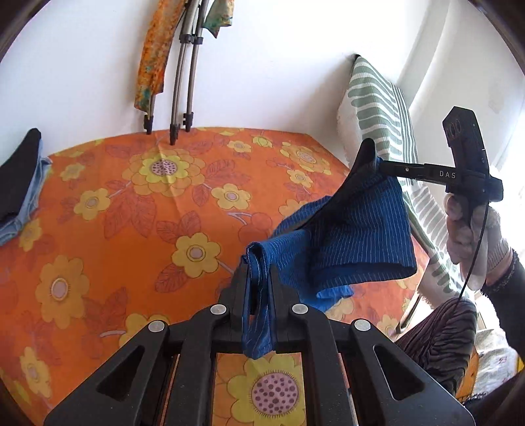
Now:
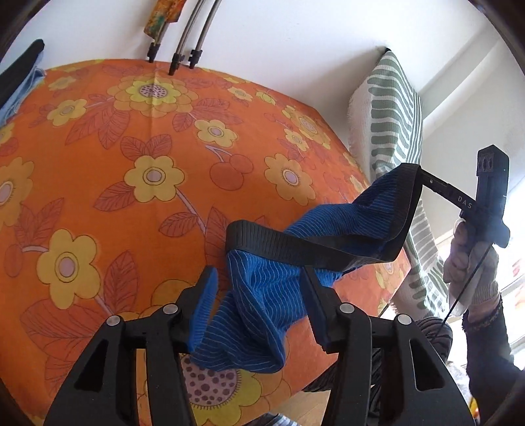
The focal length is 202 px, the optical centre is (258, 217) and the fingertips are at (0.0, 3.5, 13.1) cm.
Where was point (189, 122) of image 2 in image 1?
[207, 193]
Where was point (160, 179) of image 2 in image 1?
[201, 254]
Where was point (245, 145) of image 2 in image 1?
[259, 201]
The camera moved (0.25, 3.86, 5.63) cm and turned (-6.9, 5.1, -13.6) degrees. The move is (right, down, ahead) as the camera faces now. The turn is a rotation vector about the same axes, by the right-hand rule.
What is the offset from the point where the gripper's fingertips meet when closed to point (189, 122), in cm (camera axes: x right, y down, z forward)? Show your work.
In image 1: (207, 193)
Lens distortion: too large to triangulate
Estimated depth ≈ 26.8 cm
Right of the camera ≈ -10.4 cm
Down from the camera ≈ -14.4 cm
From the fingertips = (right, down, depth) - fingertips = (-10.4, -14.4, 26.8) - (0.0, 3.5, 13.1) = (-10.4, -17.9, 13.7) cm
Between the fingers? no
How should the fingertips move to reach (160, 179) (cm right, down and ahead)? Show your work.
In image 1: (201, 254)
Lens distortion: too large to triangulate
Estimated depth ≈ 19.9 cm
Right of the camera ≈ -10.7 cm
Down from the camera ≈ -4.2 cm
From the fingertips = (right, down, depth) - fingertips = (-10.7, -4.2, 19.9) - (0.0, 3.5, 13.1) = (-10.7, -7.7, 6.8) cm
Between the fingers? no
